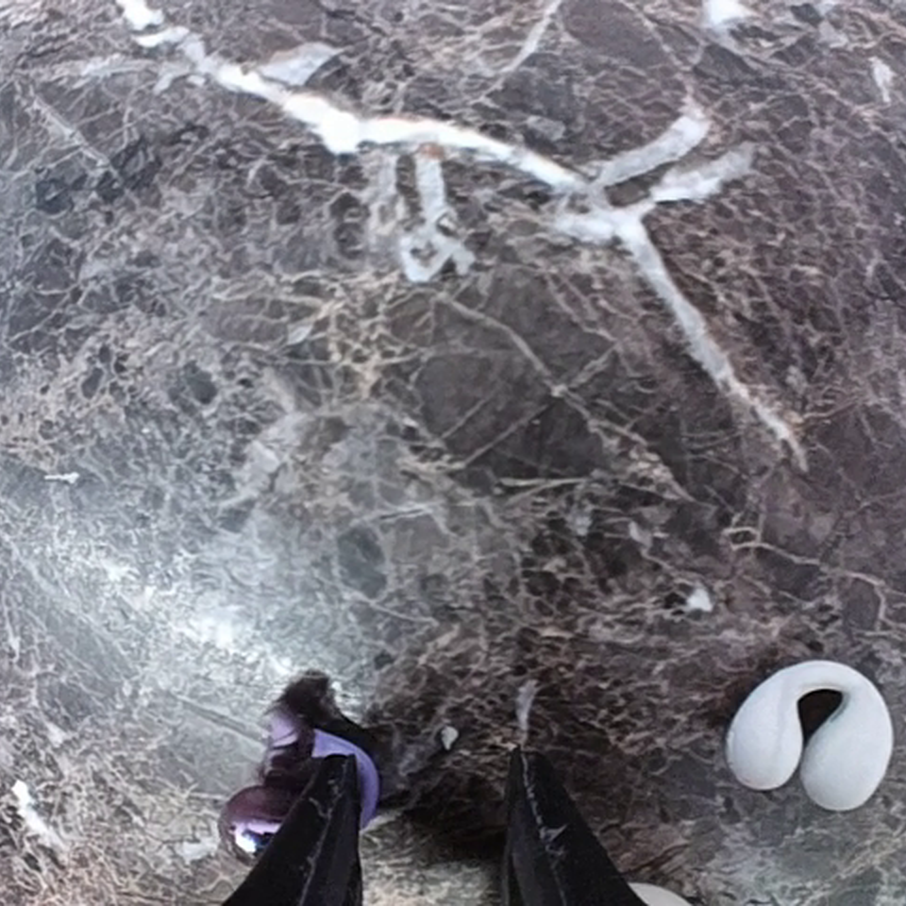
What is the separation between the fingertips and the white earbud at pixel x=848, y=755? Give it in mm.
66 mm.
